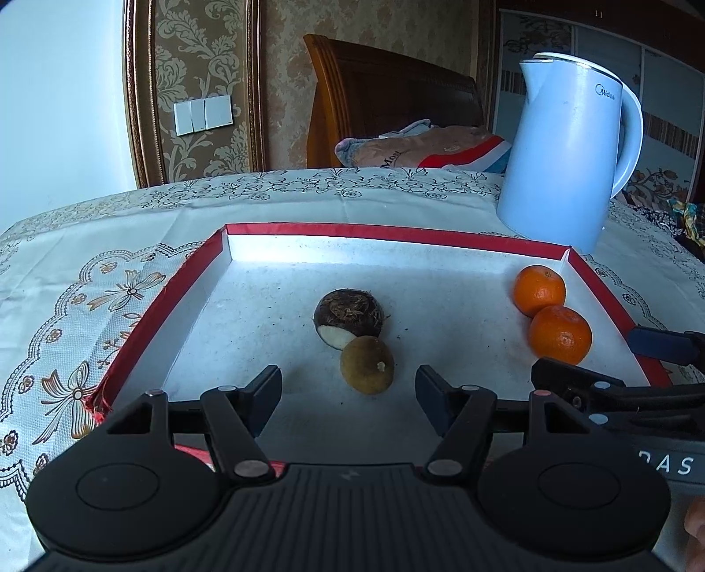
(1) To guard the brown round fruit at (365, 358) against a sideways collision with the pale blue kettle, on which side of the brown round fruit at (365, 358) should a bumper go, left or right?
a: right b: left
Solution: a
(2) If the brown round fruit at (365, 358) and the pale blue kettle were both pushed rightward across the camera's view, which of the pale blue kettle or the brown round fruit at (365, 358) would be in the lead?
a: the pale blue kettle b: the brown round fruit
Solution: a
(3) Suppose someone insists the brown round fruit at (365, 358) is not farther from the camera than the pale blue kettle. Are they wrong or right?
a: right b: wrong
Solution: a
